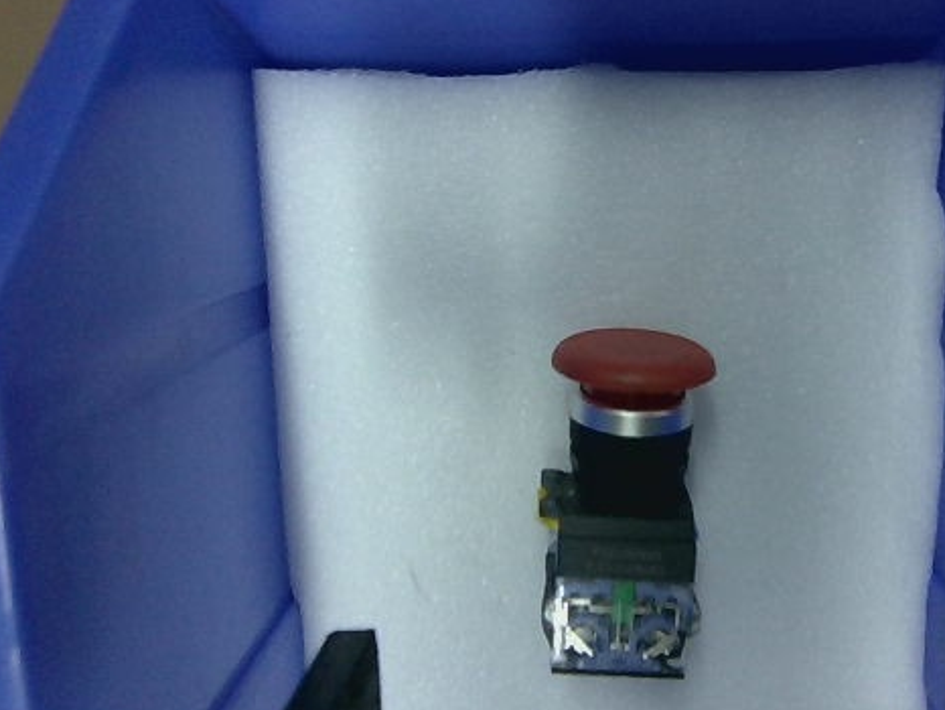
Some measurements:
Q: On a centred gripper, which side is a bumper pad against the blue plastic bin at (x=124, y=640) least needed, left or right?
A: right
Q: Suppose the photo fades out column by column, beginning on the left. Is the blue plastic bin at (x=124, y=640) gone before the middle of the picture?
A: yes
